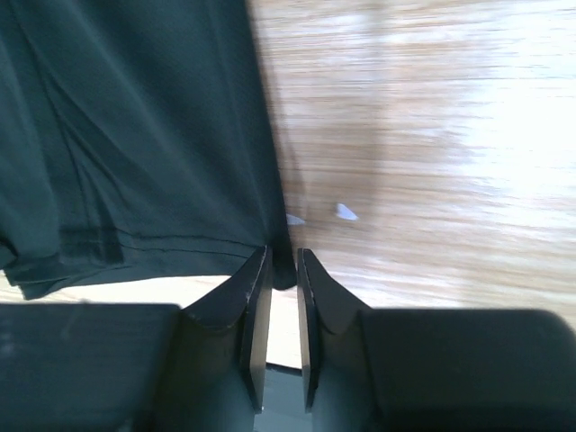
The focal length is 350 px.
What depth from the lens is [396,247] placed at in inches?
5.79

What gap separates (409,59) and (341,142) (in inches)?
1.42

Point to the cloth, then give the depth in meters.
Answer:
[136,135], 0.161 meters

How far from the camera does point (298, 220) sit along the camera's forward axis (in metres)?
0.155

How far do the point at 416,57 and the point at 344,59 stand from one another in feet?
0.078

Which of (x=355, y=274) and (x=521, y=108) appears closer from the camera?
(x=521, y=108)

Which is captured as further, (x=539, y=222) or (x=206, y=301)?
(x=539, y=222)

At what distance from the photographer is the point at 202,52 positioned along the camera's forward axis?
0.441 ft

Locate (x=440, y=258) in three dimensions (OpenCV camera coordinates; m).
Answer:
(0.062, 0.018, 0.143)

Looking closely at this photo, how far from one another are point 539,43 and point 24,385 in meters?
0.140

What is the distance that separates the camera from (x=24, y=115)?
6.79 inches

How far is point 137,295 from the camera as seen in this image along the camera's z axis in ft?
0.711

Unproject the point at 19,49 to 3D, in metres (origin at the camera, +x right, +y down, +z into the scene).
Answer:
(-0.120, -0.074, 0.155)

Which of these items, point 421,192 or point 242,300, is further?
point 421,192

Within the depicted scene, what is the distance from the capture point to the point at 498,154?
120mm

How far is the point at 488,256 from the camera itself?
137 mm

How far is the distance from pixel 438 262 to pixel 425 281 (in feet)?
0.036

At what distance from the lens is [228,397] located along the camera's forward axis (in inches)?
2.68
